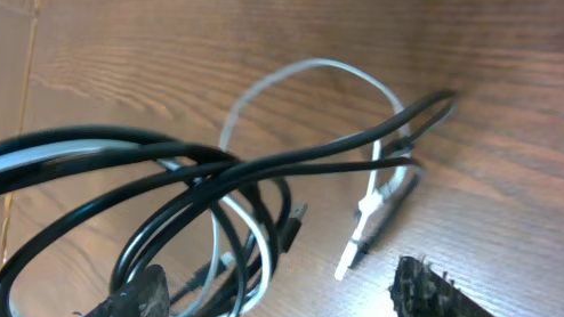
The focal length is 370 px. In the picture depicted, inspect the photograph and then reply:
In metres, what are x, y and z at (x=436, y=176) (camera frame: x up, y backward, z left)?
(-0.012, -0.251, -0.104)

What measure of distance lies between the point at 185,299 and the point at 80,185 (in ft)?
0.952

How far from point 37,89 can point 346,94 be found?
0.675 m

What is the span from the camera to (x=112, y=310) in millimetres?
74

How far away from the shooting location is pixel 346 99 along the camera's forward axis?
29.5 cm

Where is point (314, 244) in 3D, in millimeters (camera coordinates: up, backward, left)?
(-71, -304, -27)

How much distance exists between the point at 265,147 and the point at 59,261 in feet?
1.548

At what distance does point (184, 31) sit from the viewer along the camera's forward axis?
430mm

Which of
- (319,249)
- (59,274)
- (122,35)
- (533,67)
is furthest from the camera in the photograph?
(59,274)

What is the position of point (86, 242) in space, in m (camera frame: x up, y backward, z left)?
(-0.127, -0.546, 0.295)

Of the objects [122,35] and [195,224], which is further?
[122,35]

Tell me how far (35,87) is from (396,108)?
2.380 feet

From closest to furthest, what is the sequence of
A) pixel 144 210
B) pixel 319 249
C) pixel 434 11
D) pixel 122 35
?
pixel 434 11, pixel 319 249, pixel 144 210, pixel 122 35

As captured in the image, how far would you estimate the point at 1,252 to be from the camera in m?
0.786

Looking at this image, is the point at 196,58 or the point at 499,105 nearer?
the point at 499,105

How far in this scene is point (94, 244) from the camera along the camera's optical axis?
0.530 m

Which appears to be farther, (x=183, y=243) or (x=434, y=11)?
(x=183, y=243)

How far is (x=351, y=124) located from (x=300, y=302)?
154mm

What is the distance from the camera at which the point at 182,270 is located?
0.405m

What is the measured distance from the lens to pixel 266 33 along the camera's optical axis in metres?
0.351

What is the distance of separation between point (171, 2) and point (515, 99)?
1.260 ft

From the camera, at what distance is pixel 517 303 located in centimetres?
21.8

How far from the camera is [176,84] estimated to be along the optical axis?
43.1cm
